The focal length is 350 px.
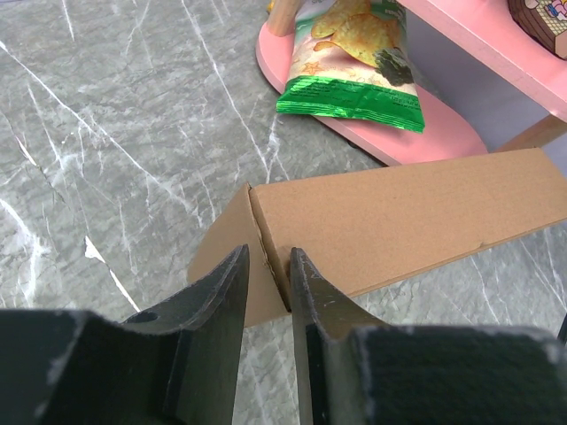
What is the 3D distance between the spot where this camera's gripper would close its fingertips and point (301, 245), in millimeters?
17

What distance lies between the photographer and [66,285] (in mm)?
276

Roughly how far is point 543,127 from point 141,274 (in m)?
0.481

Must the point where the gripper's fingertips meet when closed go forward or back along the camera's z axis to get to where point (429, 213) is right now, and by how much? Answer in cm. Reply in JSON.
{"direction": "forward", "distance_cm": 4.7}

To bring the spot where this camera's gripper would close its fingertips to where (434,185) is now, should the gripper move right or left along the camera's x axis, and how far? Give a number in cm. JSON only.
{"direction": "right", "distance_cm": 9.8}

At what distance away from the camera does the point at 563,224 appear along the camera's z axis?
1.914 feet

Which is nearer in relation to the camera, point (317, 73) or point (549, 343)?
point (549, 343)

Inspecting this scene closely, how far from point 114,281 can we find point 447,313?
363 mm

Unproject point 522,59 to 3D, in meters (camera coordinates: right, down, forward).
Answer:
(0.224, -0.145, 0.321)

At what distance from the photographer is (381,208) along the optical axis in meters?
0.185

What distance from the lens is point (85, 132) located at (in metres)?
0.336

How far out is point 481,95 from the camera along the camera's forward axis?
604mm

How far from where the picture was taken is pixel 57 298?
0.886 ft

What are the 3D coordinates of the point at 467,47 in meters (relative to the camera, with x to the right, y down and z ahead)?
(0.169, -0.153, 0.313)

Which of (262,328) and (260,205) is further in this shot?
(262,328)

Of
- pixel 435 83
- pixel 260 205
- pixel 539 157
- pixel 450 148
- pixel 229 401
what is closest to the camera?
pixel 229 401

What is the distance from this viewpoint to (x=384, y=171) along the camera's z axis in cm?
19.8

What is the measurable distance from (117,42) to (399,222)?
38.7 centimetres

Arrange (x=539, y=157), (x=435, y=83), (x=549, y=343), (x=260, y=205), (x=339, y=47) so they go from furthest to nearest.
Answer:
(x=435, y=83) > (x=339, y=47) > (x=539, y=157) > (x=260, y=205) > (x=549, y=343)

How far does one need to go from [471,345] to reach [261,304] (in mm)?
146

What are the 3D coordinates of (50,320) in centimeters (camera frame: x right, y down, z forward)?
(-2.3, 1.0, 3.4)

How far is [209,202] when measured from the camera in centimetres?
35.5

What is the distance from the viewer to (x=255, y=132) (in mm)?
417

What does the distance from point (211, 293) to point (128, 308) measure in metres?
0.228

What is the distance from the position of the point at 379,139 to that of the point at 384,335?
44.7cm

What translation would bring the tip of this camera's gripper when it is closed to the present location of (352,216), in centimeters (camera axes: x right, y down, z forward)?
(4.1, -1.7, 2.6)

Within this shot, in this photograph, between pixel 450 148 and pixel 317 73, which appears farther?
pixel 450 148
